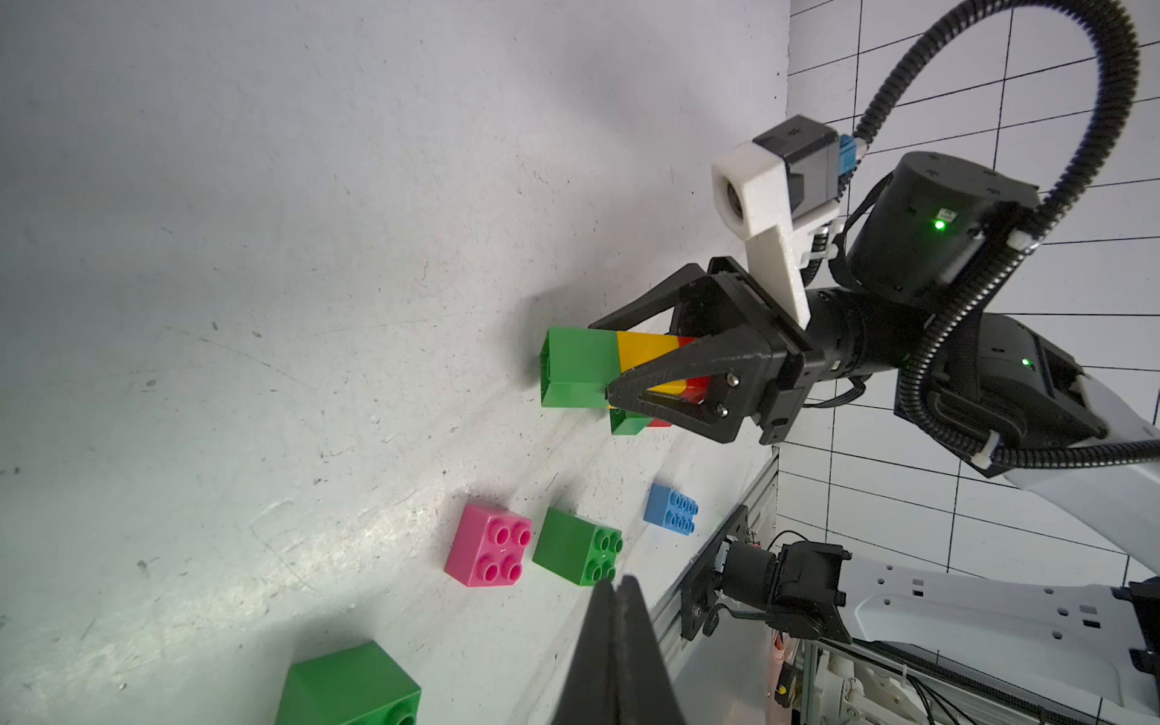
**Question:** If a robot used the green cube seen at x=344, y=688's position as its estimate of where the blue brick seen at x=670, y=509 is, which way would that estimate be off in the image, left or right?
**Answer:** left

**Question:** Which way would a fan aimed from the blue brick seen at x=670, y=509 at the green cube seen at x=344, y=688 push the air, right or left as seen by the camera?
**Answer:** left

**Question:** Adding atmospheric haze in post, where far objects fade toward gray, which of the pink cube seen at x=493, y=537 or the blue brick seen at x=670, y=509 would keep more of its original color?
**Answer:** the pink cube

